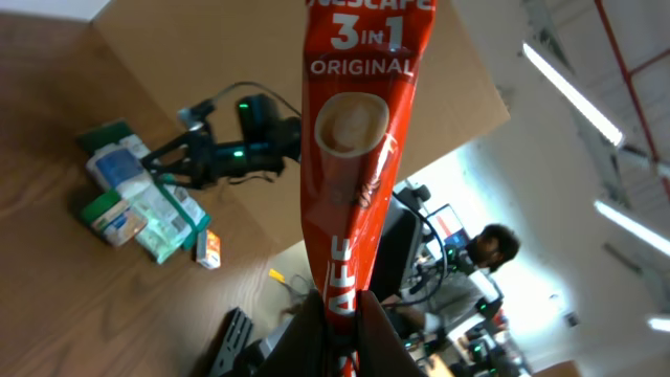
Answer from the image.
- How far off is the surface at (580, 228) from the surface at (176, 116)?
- 160 inches.
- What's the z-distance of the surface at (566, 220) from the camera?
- 140 inches.
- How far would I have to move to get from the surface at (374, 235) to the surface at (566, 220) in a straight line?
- 167 inches.
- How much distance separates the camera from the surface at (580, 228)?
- 141 inches.
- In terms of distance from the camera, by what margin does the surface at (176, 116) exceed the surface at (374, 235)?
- 34 inches.
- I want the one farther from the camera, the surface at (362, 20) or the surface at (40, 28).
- The surface at (40, 28).
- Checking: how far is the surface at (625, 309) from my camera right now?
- 152 inches.
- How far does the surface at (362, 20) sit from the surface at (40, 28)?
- 37 inches.
